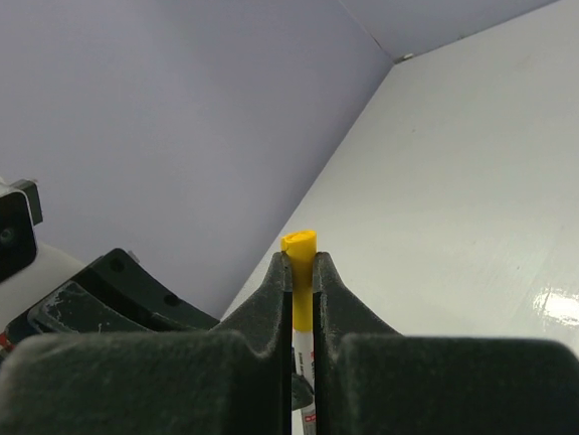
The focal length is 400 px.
camera range to the spot at pixel [29, 263] ... 7.7 in
the spot at pixel [539, 58] distance from lens ... 19.1 in
camera-to-spot at pixel [321, 321] distance ... 3.3 in
the spot at pixel [404, 33] compared to the spot at pixel [340, 284], nearer ... The spot at pixel [340, 284]
